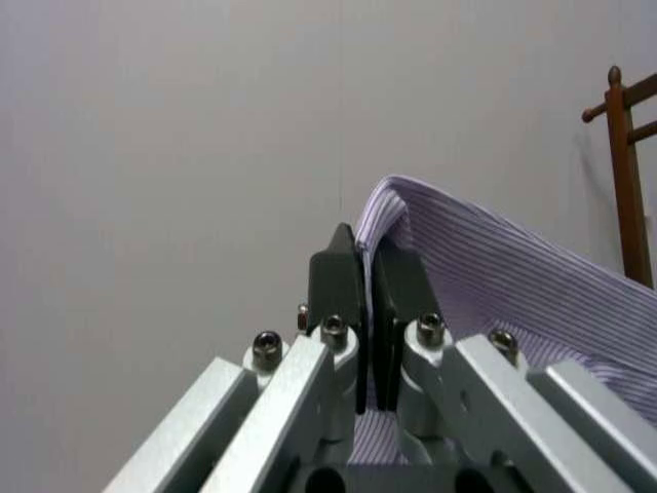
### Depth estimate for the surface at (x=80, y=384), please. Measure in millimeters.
645 mm.

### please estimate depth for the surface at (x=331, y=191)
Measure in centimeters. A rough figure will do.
83 cm.

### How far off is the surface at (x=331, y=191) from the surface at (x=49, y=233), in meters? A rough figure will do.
0.61 m.

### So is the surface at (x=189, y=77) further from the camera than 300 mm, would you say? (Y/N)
Y.

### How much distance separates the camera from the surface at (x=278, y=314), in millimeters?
754 mm.

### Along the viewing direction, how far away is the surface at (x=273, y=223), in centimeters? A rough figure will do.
79 cm.

